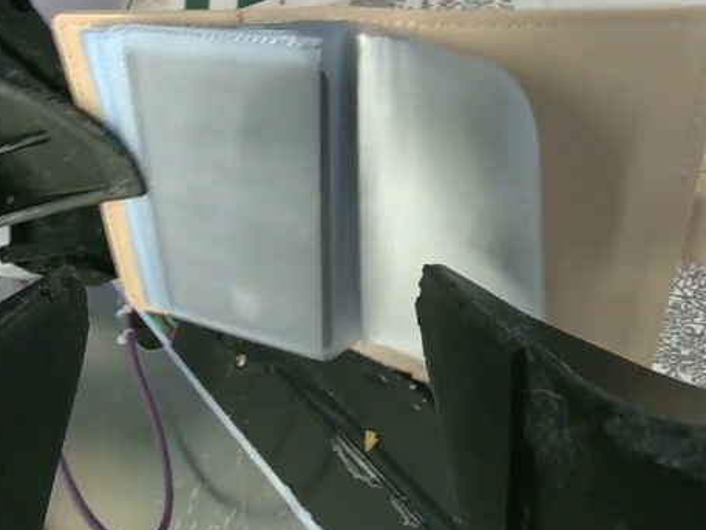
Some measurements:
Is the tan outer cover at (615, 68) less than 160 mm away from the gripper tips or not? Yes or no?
yes

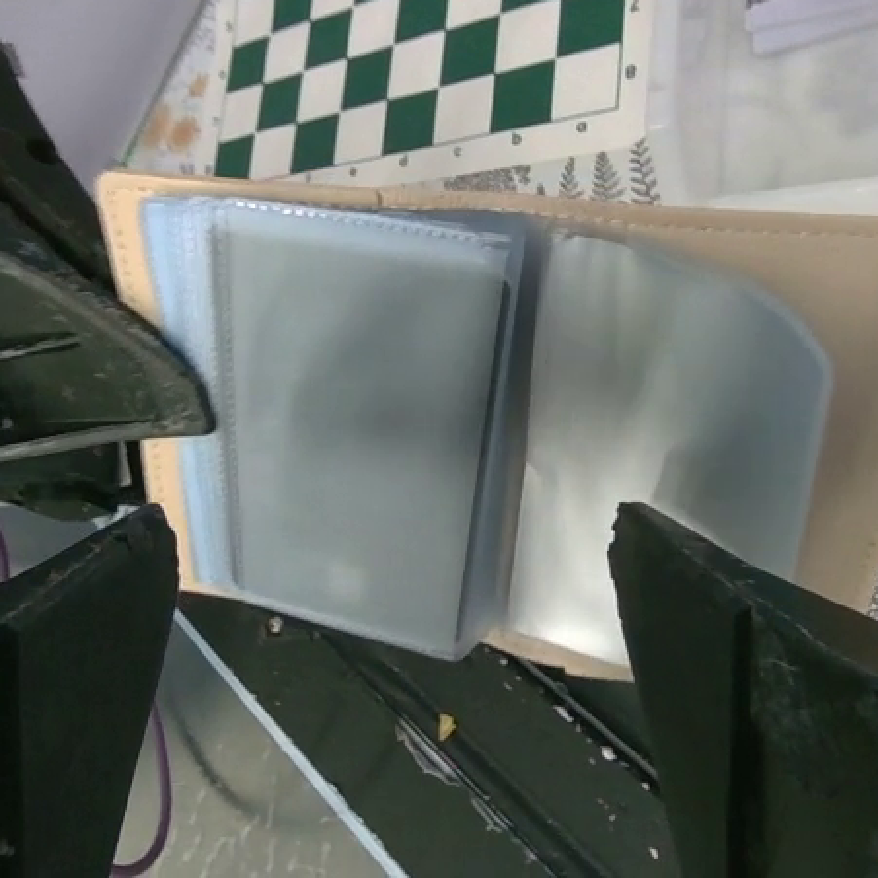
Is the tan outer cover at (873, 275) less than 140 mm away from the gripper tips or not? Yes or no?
yes

